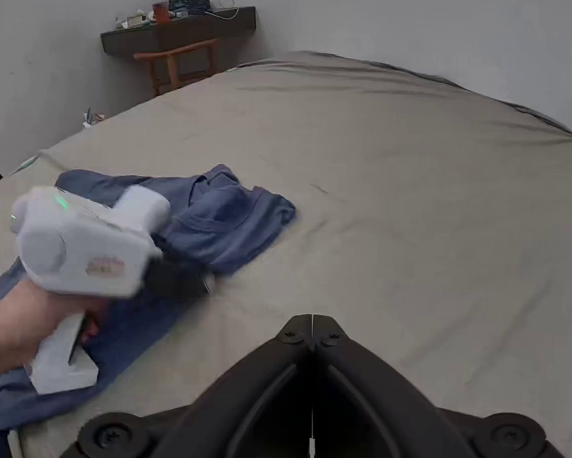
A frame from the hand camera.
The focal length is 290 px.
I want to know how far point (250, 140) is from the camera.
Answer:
Close to 60.4 cm.
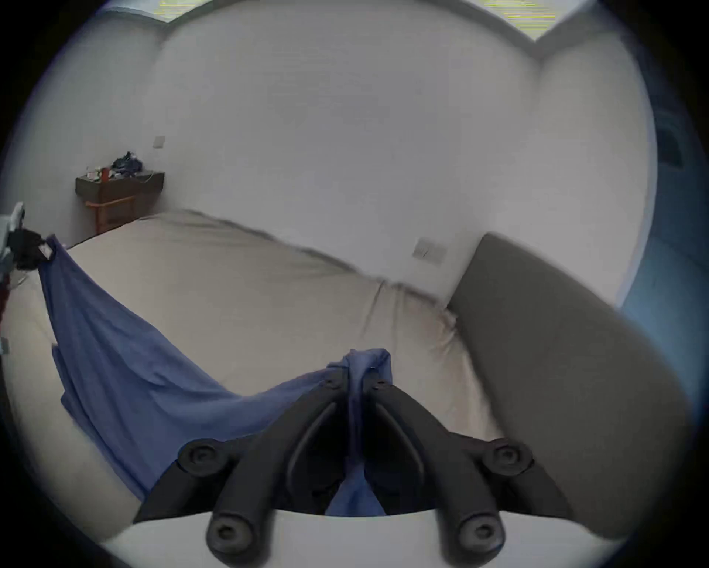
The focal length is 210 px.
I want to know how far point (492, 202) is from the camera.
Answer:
Close to 94.8 cm.
